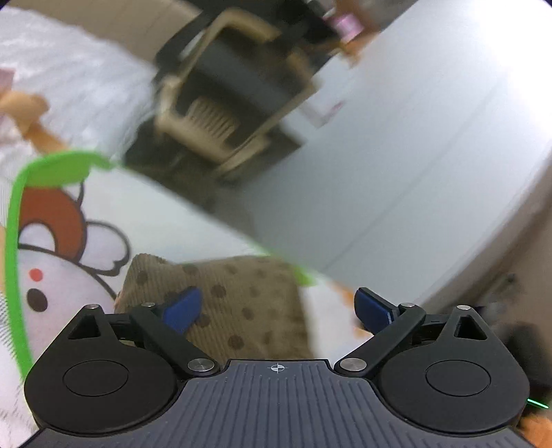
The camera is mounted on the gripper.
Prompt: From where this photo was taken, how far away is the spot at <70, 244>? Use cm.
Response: roughly 16.7 centimeters

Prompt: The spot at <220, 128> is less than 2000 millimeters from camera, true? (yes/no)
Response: yes

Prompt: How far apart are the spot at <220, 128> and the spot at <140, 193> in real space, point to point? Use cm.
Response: roughly 71.6 centimeters

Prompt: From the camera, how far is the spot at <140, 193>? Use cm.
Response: roughly 28.5 centimeters

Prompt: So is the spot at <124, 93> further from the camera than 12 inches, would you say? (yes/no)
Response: yes

